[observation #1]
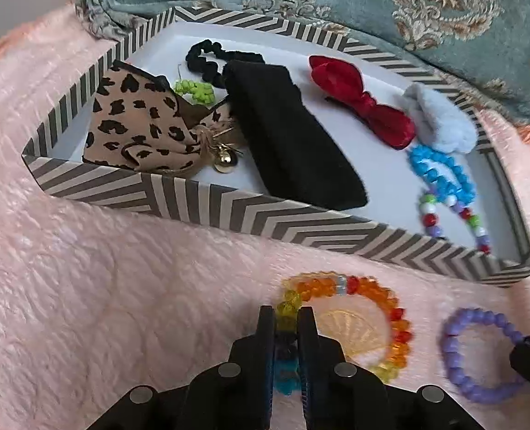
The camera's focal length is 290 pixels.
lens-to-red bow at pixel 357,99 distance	8.0 in
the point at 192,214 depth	5.1 in
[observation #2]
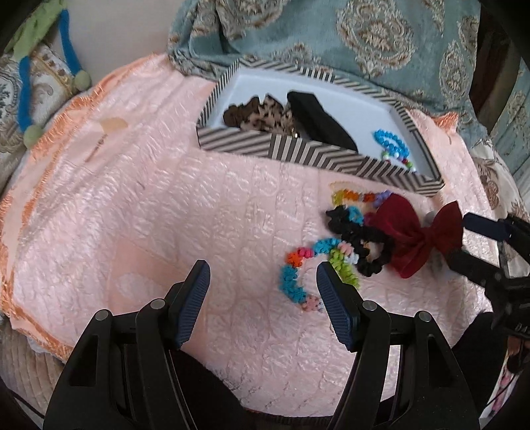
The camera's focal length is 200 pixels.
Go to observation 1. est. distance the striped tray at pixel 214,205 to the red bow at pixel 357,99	5.9 in
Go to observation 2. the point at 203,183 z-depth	7.5 in
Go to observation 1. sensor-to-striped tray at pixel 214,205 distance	4.8 in
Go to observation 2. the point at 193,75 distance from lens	12.4 in
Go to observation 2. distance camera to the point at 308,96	8.9 in
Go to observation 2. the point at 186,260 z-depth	5.9 in
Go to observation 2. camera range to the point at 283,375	4.7 in
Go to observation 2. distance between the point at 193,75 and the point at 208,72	1.3 in
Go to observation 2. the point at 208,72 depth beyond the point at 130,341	9.9 in
